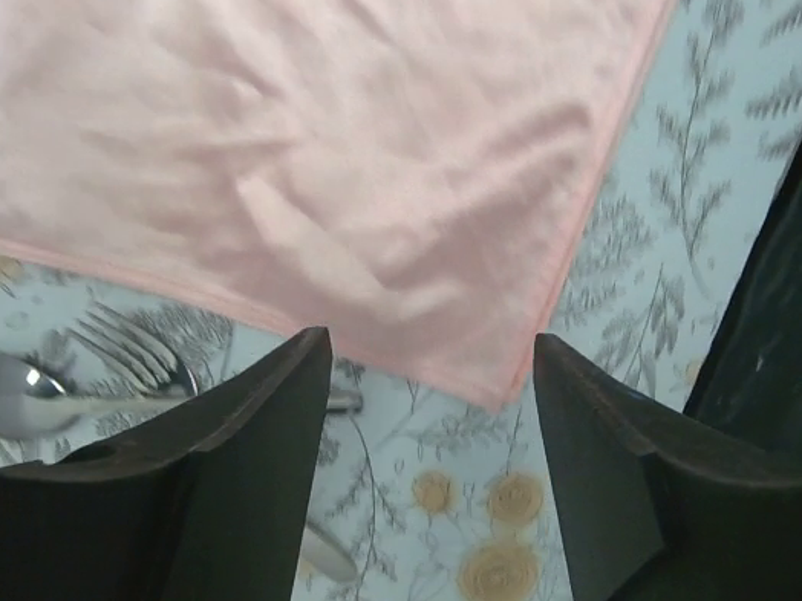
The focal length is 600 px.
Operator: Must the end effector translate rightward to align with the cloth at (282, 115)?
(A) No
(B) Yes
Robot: A
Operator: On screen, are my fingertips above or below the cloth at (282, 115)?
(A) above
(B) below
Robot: B
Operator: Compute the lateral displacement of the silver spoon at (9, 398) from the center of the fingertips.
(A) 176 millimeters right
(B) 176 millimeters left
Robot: B
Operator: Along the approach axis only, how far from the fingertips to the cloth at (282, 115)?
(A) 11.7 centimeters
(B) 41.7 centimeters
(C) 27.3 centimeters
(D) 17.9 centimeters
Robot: A
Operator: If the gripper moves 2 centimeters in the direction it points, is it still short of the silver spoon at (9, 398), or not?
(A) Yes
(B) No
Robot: A
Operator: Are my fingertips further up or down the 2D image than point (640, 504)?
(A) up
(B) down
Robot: A
